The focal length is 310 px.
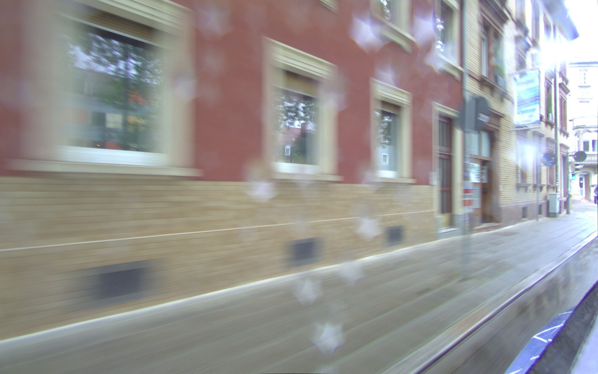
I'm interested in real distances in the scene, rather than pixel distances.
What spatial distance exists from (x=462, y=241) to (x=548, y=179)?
1101cm

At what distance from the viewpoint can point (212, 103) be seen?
409cm

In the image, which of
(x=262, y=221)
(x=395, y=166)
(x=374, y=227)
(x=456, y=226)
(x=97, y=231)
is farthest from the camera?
(x=456, y=226)

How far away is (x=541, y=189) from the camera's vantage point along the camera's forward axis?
13857mm

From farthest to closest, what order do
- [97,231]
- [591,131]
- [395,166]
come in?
[591,131], [395,166], [97,231]

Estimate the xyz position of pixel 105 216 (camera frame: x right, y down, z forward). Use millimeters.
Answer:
(-2012, 337, 3273)

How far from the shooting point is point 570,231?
418 inches

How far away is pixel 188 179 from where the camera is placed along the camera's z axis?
3.86m

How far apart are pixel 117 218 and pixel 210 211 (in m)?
1.07

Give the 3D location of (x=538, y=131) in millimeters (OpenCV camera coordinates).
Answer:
(11527, -2339, 14641)

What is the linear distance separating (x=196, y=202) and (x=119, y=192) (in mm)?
867

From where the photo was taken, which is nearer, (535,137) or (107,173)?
(107,173)

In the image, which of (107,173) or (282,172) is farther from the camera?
(282,172)

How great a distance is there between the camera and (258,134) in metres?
4.54

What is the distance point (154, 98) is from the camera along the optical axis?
3783mm

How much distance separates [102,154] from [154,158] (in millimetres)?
549

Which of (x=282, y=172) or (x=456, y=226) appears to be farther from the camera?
(x=456, y=226)

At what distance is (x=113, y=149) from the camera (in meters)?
3.55

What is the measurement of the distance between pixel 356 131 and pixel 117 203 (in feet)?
14.0

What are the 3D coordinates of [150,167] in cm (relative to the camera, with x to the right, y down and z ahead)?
(-173, -18, 372)

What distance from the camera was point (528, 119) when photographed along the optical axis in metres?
11.8

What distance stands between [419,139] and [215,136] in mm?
5319

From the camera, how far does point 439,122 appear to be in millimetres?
8780
